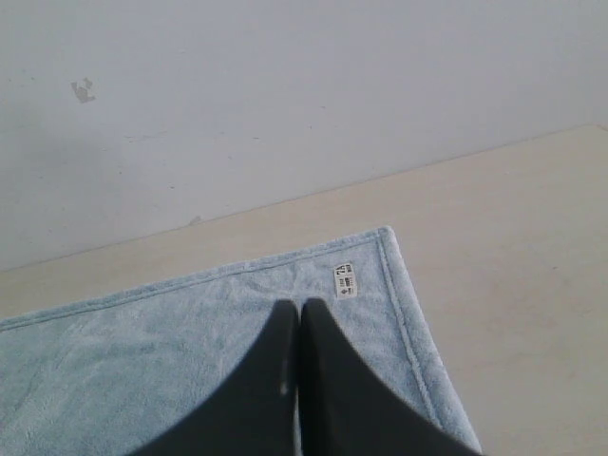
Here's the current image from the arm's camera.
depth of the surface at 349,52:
60.5 centimeters
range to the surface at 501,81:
62.7 centimeters
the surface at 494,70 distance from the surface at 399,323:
39.1 centimeters
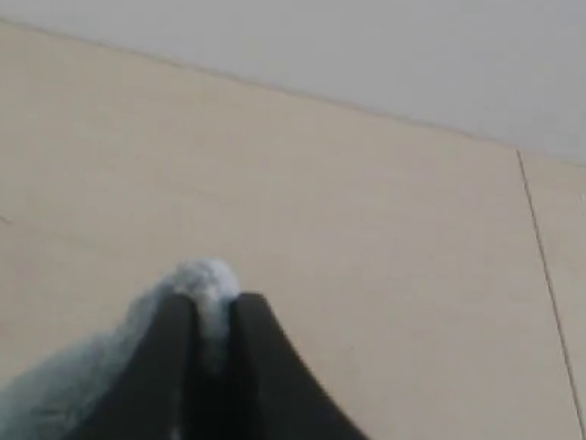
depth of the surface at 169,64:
73.6 centimeters
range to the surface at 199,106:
72.0 centimeters
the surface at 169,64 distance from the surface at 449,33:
27.3 centimeters
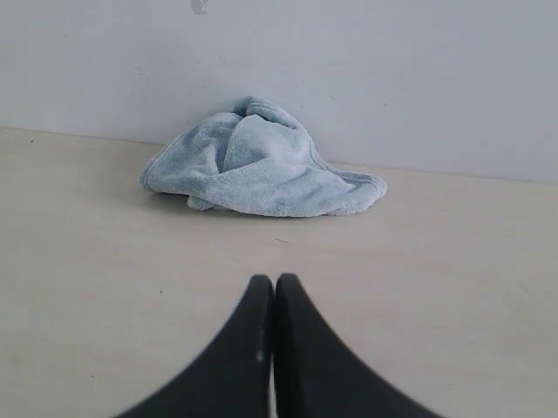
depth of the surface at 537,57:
55.3 centimeters
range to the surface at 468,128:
61.9 centimeters
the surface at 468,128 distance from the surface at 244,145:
32.3 centimeters
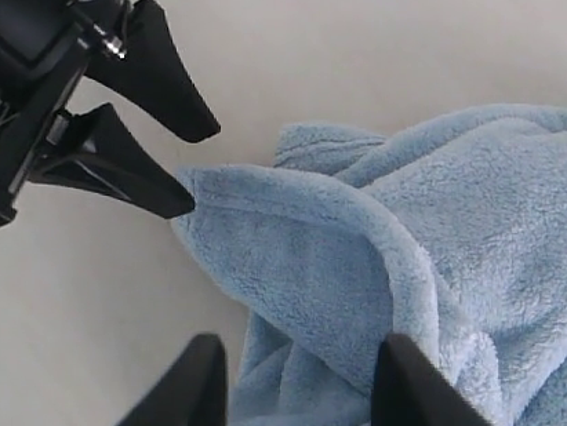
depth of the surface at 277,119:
39.0 centimeters
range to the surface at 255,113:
39.2 centimeters
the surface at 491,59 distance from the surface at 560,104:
4.6 centimeters
